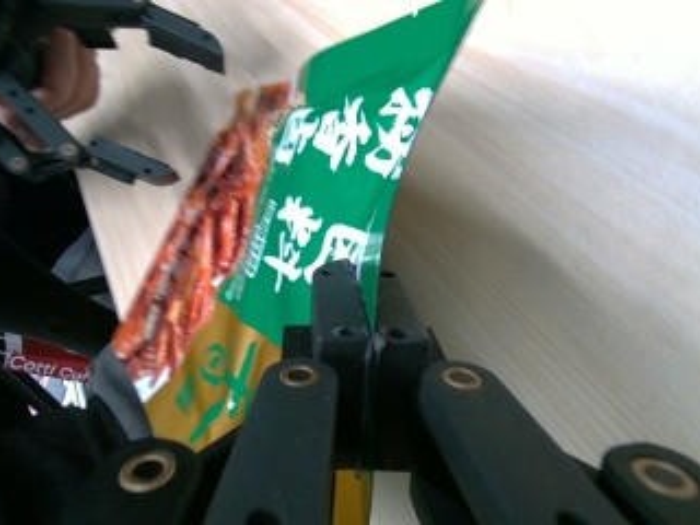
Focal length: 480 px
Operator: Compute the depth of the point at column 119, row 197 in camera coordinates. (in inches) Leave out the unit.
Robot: 11.5
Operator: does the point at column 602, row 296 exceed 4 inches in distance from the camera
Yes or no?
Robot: yes
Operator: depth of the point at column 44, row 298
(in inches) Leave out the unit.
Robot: 16.6
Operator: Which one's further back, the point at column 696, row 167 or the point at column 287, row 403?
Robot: point at column 696, row 167
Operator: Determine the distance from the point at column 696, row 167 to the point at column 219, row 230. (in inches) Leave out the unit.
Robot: 6.8
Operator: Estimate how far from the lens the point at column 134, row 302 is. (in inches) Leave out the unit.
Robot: 9.4
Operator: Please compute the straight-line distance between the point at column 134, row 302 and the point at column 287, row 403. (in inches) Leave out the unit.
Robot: 8.0
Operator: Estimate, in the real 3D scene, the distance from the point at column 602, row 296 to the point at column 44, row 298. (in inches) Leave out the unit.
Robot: 17.9
